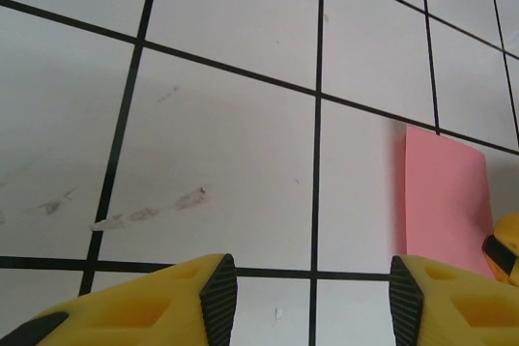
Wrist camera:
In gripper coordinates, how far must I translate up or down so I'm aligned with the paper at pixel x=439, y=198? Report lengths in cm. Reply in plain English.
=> The up/down move of the end effector in its own frame that lines it up with the paper at pixel x=439, y=198 is 7.7 centimeters down.
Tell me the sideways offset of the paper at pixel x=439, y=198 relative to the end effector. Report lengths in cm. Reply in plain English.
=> 8.4 centimeters right to line up with the paper at pixel x=439, y=198.
